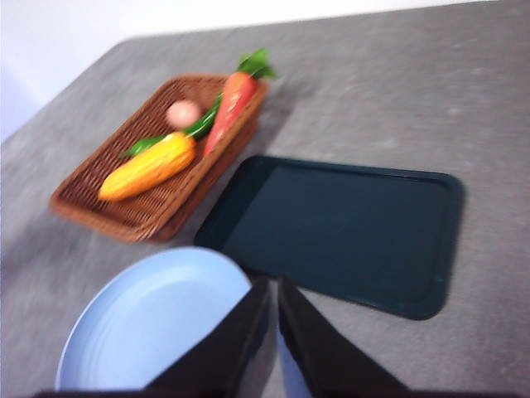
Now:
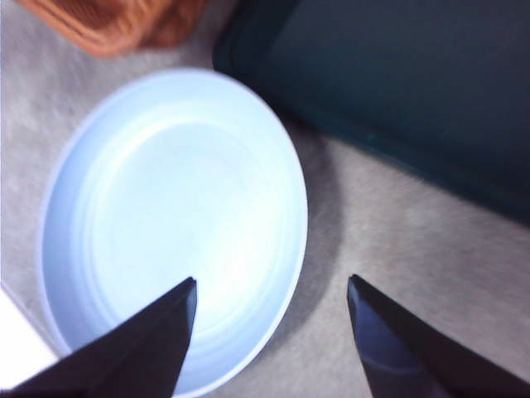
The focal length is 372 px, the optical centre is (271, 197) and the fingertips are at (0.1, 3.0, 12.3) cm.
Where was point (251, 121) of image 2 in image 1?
[221, 269]
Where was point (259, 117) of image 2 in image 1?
[224, 268]
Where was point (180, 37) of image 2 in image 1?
[171, 235]
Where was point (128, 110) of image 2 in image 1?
[137, 275]
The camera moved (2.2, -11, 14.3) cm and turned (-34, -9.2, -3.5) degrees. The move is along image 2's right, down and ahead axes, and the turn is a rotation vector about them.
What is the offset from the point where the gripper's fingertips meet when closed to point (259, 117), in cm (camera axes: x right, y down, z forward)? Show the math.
Match in image 1: (224, 268)
Lens distortion: small
With the camera's turn undone = (224, 268) rotated by (34, 9.2, 3.5) degrees = (287, 36)
Parallax in y = 36 − 117 = -81 px
Pixels from centre = 36 − 197 = -161 px
Depth = (focal length × move down − pixels from centre × move ahead) / parallax = (372 × (-11) − (-161) × 14.3) / (-81) = (-4092 − (-2302.3)) / (-81) = -1789.7 / (-81) = 22.1 cm
Right of the camera = (x − centre x) × depth / focal length = (259 − 271) × 22.1 / 372 = -0.7 cm
Down from the camera = (y − centre y) × depth / focal length = (117 − 197) × 22.1 / 372 = -4.8 cm
From the fingertips = (right, down, depth) − fingertips = (-0.7, -4.8, 22.1) − (0.1, 3.0, 12.3) = (-0.8, -7.8, 9.8) cm
Is that point where the fingertips would close? no
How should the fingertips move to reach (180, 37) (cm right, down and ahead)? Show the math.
Match in image 1: (171, 235)
Lens distortion: small
With the camera's turn undone = (171, 235) rotated by (34, 9.2, 3.5) degrees = (231, -5)
Parallax in x = 231 − 180 = 51 px
Pixels from centre = 231 − 271 = -40 px
Depth = (focal length × move right − pixels from centre × move ahead) / parallax = (372 × 2.2 − (-40) × 14.3) / 51 = (818.4 − (-572)) / 51 = 1390.4 / 51 = 27.3 cm
Right of the camera = (x − centre x) × depth / focal length = (180 − 271) × 27.3 / 372 = -6.7 cm
Down from the camera = (y − centre y) × depth / focal length = (37 − 197) × 27.3 / 372 = -11.7 cm
From the fingertips = (right, down, depth) − fingertips = (-6.7, -11.7, 27.3) − (0.1, 3.0, 12.3) = (-6.8, -14.7, 15.0) cm
Is that point where the fingertips would close? no
